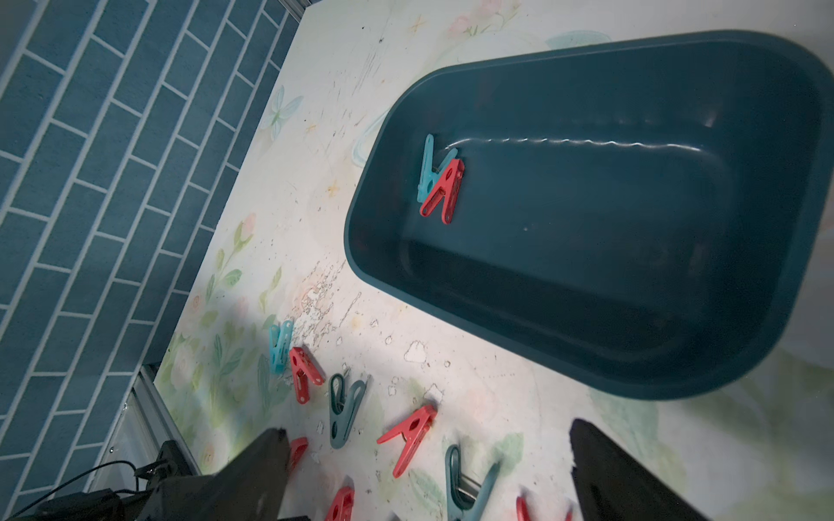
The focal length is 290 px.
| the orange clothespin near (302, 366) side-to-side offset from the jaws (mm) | left by 125 |
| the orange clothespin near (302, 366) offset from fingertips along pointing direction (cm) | 16.8 |
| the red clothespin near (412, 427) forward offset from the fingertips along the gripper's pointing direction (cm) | 8.9 |
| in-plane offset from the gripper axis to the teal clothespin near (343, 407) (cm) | left by 7.0 and down by 13.0 |
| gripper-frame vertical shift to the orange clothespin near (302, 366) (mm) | down by 133 |
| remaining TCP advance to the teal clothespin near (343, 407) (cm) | 11.8 |
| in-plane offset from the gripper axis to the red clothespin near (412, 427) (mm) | left by 7 and down by 116 |
